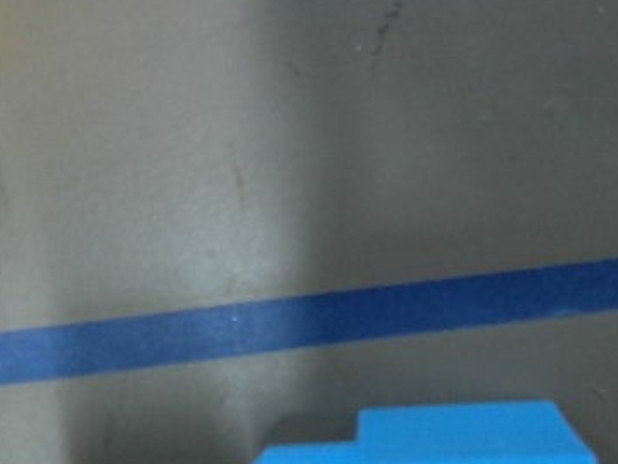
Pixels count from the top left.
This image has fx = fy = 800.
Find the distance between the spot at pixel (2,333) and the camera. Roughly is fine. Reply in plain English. In this image, the depth of the spot at pixel (2,333) is roughly 15 centimetres.
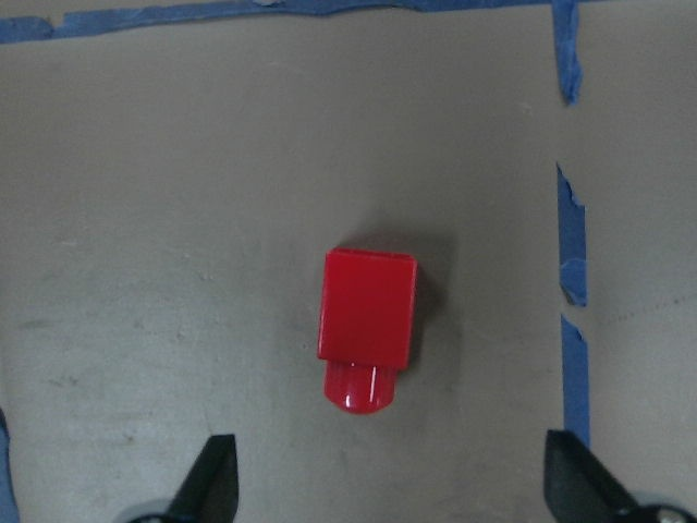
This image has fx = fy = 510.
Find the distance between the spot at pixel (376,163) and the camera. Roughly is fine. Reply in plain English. In this image, the depth of the spot at pixel (376,163) is roughly 20 centimetres.
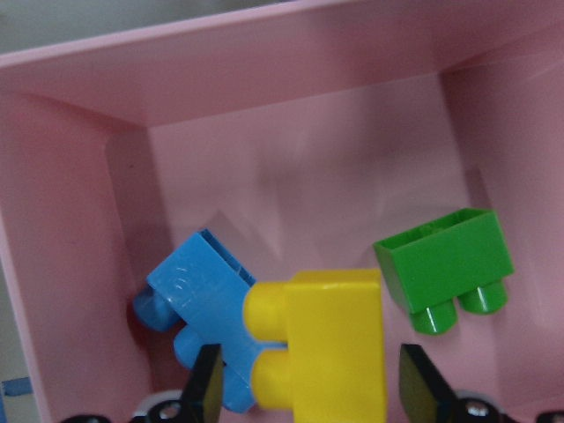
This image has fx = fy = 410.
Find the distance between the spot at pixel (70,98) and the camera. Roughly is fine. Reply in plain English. In this image, the depth of the spot at pixel (70,98) is roughly 18 centimetres.
